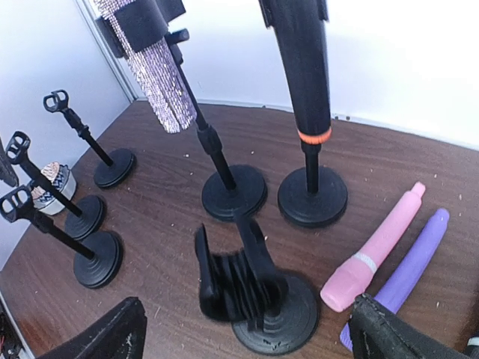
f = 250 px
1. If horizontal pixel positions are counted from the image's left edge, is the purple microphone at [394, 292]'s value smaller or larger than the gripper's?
Larger.
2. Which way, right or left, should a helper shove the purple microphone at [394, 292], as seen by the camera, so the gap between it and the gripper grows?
Right.
